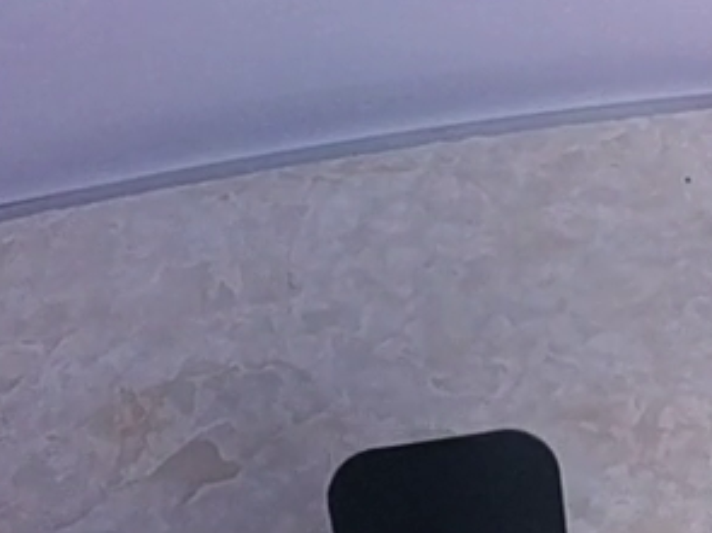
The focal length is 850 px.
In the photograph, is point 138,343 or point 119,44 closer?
point 138,343

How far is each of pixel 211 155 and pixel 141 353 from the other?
0.527 ft

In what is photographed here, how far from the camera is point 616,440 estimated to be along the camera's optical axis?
0.37 m

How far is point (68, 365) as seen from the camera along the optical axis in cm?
42.9

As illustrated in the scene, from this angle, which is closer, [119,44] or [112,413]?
[112,413]

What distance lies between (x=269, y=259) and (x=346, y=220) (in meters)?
0.05

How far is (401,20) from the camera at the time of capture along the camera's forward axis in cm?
48.8

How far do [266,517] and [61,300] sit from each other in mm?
181

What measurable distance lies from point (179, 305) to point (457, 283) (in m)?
0.15

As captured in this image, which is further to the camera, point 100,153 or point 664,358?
point 100,153

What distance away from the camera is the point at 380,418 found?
391 millimetres

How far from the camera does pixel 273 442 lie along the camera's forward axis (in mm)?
388

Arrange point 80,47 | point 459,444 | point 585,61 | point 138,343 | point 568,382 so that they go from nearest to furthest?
point 459,444
point 568,382
point 138,343
point 80,47
point 585,61

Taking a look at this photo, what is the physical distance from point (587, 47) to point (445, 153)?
11.6 centimetres

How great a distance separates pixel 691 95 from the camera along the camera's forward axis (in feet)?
1.78

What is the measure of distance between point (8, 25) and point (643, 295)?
0.38 m

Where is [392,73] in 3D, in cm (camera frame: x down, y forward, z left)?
(-11.8, 51.3, -2.1)

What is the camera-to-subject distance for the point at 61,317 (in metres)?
0.45

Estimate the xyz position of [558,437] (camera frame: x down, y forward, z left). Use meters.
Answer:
(0.078, 0.374, -0.091)

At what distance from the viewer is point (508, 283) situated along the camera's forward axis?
43.6cm

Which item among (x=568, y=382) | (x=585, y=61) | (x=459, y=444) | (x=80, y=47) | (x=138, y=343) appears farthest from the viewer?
(x=585, y=61)

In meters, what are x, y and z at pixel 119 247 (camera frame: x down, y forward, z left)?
(-0.011, 0.481, 0.137)

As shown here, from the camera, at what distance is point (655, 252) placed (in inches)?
17.37
